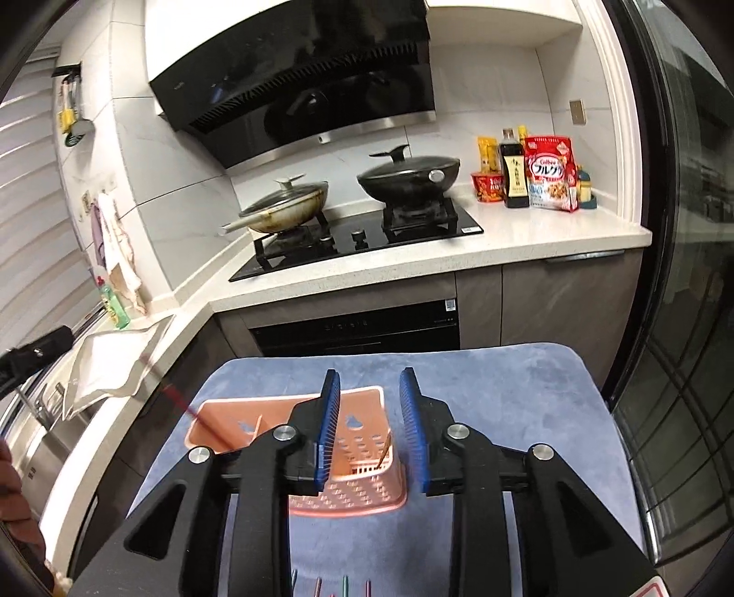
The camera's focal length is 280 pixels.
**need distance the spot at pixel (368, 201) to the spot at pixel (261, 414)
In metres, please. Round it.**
1.02

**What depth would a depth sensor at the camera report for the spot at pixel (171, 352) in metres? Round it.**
0.57

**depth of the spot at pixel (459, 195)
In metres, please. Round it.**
1.05

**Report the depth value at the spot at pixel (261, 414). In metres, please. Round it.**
0.25

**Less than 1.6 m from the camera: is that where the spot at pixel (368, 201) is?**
yep

